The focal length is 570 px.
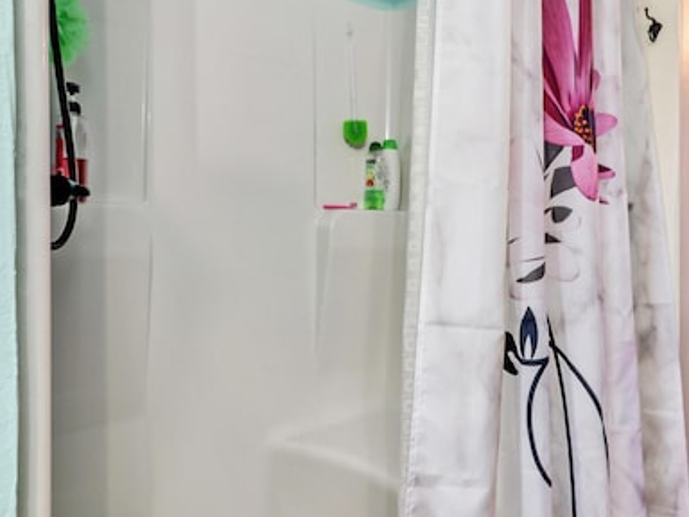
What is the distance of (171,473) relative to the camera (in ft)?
3.85

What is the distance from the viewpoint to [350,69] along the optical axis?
142cm

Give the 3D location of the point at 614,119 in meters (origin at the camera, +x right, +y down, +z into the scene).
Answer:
(0.46, -0.24, 0.92)

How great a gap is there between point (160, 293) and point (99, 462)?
317 millimetres

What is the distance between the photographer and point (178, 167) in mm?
1152

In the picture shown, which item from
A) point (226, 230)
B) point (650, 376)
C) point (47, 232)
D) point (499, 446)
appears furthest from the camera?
point (226, 230)

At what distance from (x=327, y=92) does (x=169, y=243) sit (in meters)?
0.54

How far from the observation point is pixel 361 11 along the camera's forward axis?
1.44 m

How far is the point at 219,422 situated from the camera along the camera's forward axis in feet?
4.07

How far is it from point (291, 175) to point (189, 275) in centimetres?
34

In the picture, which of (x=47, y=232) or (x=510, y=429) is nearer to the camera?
(x=47, y=232)

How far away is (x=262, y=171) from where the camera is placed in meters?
1.28

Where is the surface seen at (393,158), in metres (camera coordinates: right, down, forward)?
(0.13, -0.25, 1.42)

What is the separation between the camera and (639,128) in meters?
0.99

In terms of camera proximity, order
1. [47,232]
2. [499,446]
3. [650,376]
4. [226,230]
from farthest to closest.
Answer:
[226,230]
[650,376]
[499,446]
[47,232]

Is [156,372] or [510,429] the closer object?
[510,429]

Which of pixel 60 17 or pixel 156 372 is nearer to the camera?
pixel 60 17

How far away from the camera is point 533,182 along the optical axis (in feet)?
2.68

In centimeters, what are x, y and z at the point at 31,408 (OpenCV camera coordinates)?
(-25, 12, 48)

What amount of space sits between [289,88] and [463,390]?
852mm

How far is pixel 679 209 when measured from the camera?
1.04 m

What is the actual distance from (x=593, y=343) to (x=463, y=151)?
1.23 feet

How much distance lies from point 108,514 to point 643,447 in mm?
973
